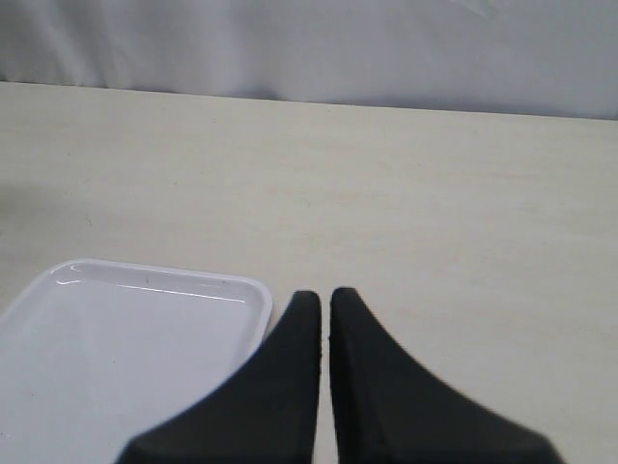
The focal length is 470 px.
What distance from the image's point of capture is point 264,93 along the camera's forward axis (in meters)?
0.750

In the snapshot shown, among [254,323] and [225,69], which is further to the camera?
[225,69]

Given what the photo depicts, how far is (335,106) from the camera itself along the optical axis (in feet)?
2.352

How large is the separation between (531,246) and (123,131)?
1.726ft

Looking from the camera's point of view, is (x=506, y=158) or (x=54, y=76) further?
(x=54, y=76)

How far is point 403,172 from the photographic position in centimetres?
55.5

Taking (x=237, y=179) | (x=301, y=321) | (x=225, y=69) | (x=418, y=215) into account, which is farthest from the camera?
(x=225, y=69)

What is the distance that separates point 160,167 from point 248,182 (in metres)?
0.115

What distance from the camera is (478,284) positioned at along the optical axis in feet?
1.315

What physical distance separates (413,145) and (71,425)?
47.2 centimetres

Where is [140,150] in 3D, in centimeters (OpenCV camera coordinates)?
(-21.4, -8.0, 61.2)

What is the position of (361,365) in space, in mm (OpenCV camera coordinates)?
(9, 25, 79)

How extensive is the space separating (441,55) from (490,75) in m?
0.072

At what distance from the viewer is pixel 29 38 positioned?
778 millimetres

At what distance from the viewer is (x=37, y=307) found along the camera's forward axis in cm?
38.4

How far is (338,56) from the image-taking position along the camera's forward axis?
2.273ft

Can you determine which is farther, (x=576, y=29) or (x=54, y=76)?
(x=54, y=76)

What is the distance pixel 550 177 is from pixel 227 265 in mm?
373

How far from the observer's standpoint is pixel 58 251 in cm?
44.4

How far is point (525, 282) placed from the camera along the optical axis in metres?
0.401

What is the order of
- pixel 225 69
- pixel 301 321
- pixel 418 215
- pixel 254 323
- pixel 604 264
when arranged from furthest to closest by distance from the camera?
1. pixel 225 69
2. pixel 418 215
3. pixel 604 264
4. pixel 254 323
5. pixel 301 321

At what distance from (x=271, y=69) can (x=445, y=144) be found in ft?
0.947

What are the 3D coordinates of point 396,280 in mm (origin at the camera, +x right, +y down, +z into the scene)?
(75, 58, 406)
